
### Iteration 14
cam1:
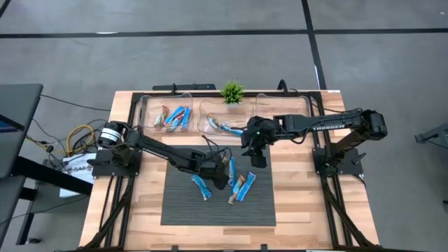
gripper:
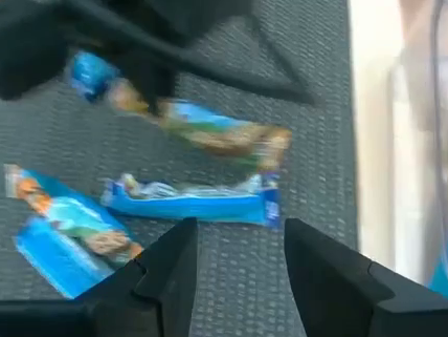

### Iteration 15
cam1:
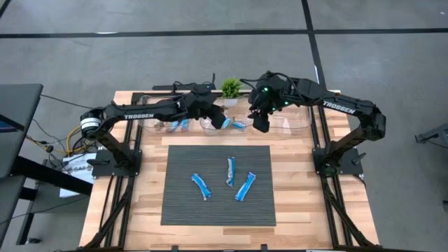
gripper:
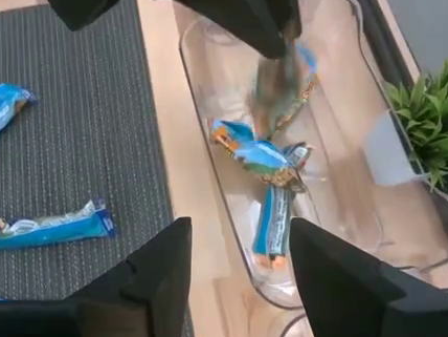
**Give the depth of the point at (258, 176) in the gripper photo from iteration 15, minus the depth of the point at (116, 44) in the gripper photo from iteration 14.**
16 cm

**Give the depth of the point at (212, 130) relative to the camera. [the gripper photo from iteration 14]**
24 cm

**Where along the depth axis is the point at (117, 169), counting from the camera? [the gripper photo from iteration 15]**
37 cm

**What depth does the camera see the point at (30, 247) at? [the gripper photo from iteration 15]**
34 cm

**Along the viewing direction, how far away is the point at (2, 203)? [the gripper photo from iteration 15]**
35 cm

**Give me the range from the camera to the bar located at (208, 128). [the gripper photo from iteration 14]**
24 cm

